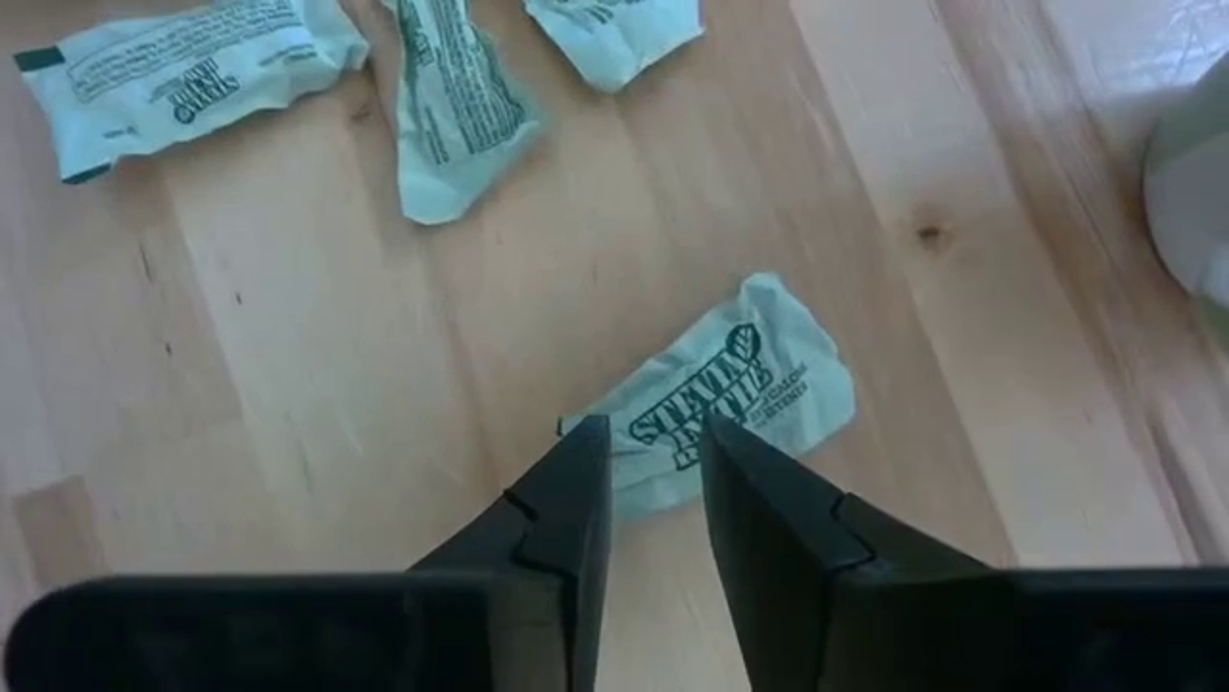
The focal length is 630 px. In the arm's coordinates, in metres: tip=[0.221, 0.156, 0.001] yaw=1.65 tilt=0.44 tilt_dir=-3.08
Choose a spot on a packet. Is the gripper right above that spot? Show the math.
Packet: pixel (143, 83)
Where the gripper would land: (668, 444)
Offset right in the picture ~ -0.096 m
Offset up in the picture ~ 0.065 m
Picture right, in the arm's axes = (cos(yaw), sin(yaw)) = (cos(1.65), sin(1.65)) = (-0.079, 0.997)
Picture up, in the arm's axes = (-sin(yaw), cos(yaw)) = (-0.997, -0.079)
Move = offset right * picture right + offset up * picture up = -0.096 * (-0.079, 0.997) + 0.065 * (-0.997, -0.079) = (-0.057, -0.101) m
New position = tip + move = (0.221, 0.156) + (-0.057, -0.101) = (0.164, 0.055) m
Distance to move = sqrt((-0.057)**2 + (-0.101)**2) = 0.116 m
Lined up (within 0.02 m)? 0.116 >= 0.02, so no
